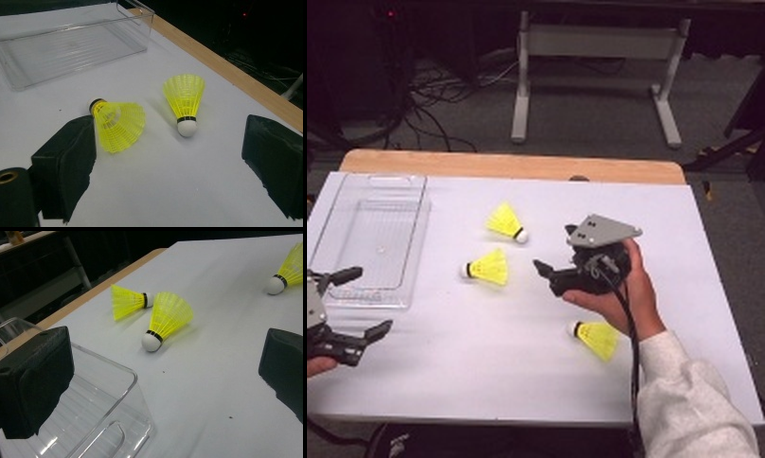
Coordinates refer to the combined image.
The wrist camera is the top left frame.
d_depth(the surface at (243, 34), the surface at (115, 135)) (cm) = 152.3
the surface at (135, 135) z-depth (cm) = 26.8
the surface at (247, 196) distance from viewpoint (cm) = 24.4
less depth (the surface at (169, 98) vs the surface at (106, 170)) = surface at (106, 170)
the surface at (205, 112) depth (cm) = 32.9
